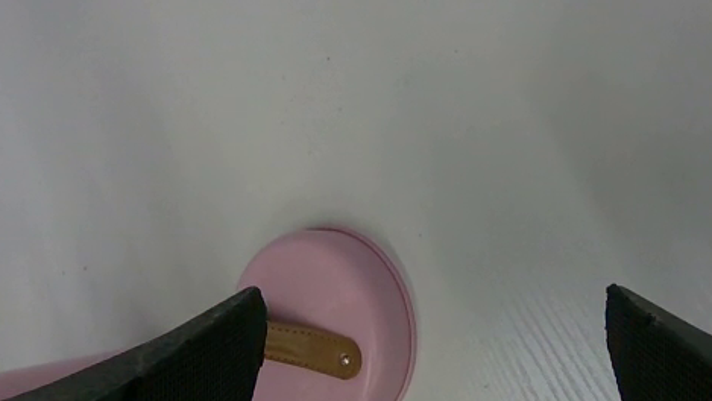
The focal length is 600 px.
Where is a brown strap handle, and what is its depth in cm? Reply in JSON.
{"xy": [301, 345], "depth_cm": 27.6}
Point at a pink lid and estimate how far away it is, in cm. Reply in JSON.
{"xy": [322, 277], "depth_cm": 27.8}
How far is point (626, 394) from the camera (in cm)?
13.3
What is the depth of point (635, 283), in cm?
23.0
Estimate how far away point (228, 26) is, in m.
0.35
